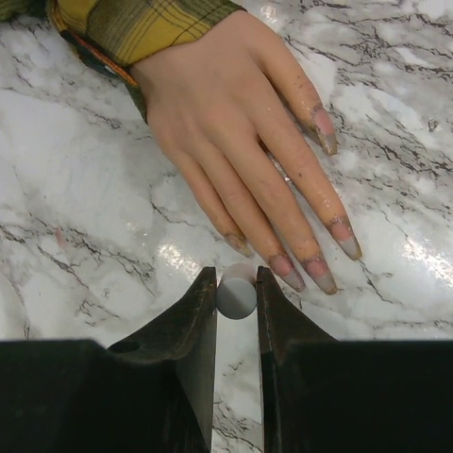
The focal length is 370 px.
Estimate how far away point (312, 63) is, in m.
0.21
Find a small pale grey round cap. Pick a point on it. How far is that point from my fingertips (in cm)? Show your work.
Where the fingertips would meet: pixel (238, 277), depth ≈ 14.9 cm
Small pale grey round cap: pixel (235, 297), depth ≈ 11.1 cm
Forward = object depth - fingertip depth = 11.1 - 14.9 = -3.8 cm
Right of the fingertips ≈ 0.1 cm
Down from the fingertips ≈ 0.1 cm
Straight-line distance = √(forward² + right² + down²) = √((-3.8)² + 0.1² + 0.1²) = 3.8 cm
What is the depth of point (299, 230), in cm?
18.6
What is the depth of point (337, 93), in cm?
20.2
